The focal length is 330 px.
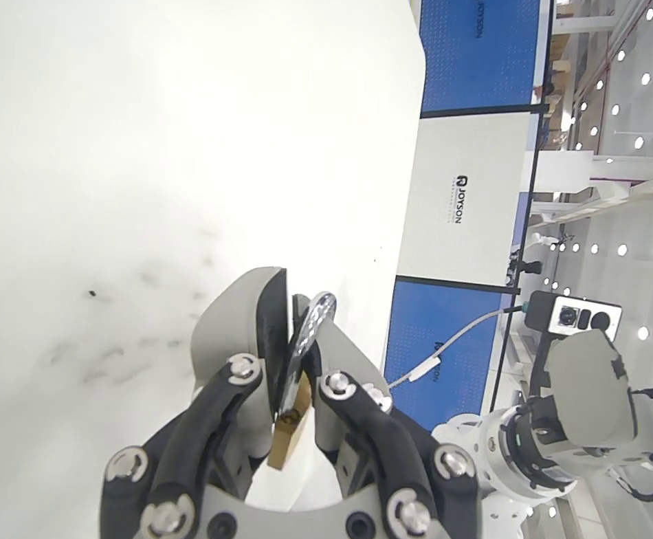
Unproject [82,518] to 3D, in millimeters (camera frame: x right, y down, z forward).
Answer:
(-98, 99, 110)

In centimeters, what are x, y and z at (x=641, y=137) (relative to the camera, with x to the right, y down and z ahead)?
(414.0, -173.7, 443.8)

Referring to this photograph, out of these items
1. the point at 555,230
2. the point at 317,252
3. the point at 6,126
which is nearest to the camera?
the point at 6,126

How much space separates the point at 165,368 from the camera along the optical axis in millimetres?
141

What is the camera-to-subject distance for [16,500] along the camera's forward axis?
0.288ft

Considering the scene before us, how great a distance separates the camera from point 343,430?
0.252 ft

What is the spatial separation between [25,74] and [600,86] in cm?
694.4

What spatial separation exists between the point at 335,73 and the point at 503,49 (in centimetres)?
300.8

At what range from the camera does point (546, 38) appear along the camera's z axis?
2.454m

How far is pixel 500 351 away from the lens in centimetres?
274.8

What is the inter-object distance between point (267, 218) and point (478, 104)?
9.826ft

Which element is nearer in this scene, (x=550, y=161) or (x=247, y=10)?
(x=247, y=10)

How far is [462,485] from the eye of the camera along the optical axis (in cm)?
6.6

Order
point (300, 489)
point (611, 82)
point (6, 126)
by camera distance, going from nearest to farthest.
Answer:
1. point (6, 126)
2. point (300, 489)
3. point (611, 82)

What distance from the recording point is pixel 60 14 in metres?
0.089

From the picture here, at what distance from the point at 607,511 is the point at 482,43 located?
609.5 cm

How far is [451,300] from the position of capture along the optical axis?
9.128 ft

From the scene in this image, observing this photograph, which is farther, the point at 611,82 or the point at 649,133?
the point at 611,82

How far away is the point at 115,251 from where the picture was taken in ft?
0.372

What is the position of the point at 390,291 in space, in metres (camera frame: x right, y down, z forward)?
(0.120, 0.042, 0.624)

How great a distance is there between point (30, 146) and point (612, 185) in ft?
20.769

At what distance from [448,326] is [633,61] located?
4.929 m

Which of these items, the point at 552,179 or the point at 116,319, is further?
the point at 552,179
